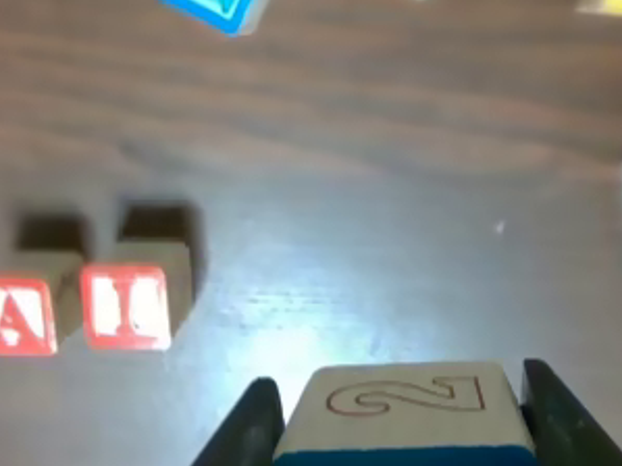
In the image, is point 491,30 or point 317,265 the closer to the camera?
point 491,30

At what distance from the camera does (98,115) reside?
26.4cm

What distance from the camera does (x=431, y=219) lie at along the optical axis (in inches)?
10.26

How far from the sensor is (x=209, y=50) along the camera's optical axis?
0.824ft

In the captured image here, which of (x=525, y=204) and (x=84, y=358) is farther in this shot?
(x=84, y=358)

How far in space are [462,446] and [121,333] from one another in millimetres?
201

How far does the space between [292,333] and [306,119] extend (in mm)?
88

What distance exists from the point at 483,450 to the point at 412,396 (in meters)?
0.02

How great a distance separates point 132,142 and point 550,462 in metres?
0.22

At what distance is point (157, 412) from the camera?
0.30 meters

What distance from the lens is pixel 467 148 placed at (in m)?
0.25

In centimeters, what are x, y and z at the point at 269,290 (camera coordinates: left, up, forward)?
(1.6, -2.3, 27.8)

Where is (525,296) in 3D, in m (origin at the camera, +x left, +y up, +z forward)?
(-0.086, -0.025, 0.266)

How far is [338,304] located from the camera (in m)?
0.28

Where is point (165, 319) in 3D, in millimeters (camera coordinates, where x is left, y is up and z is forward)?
(51, -30, 252)

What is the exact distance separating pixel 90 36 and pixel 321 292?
0.430 ft

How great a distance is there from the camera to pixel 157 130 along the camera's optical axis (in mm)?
263

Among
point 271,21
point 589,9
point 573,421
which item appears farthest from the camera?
point 271,21

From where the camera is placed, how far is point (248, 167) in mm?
263

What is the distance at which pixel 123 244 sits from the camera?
0.28 metres

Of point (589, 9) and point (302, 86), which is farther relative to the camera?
point (302, 86)

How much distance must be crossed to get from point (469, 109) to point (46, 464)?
0.778ft

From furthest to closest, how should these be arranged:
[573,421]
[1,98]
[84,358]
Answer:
[84,358]
[1,98]
[573,421]
